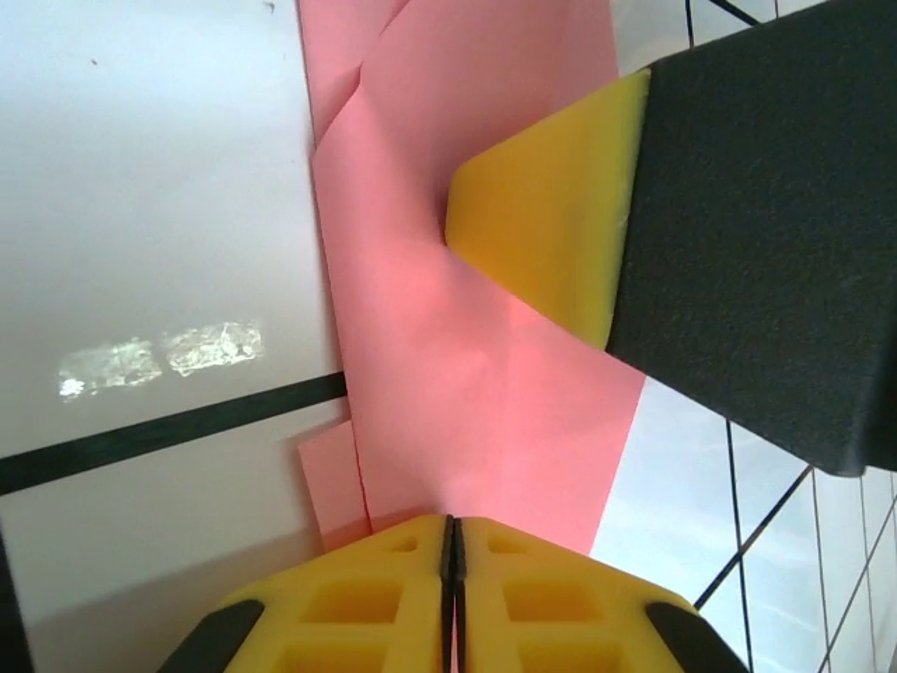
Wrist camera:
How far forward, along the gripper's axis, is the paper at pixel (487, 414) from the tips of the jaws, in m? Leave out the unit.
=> 0.024
